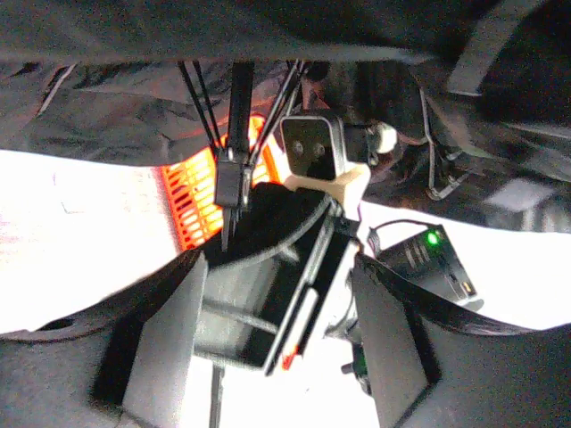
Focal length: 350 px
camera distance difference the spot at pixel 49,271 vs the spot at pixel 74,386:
334 mm
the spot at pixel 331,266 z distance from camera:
189 mm
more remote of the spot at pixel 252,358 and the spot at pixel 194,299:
the spot at pixel 252,358
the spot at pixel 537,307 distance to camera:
673 mm
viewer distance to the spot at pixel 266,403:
656 mm
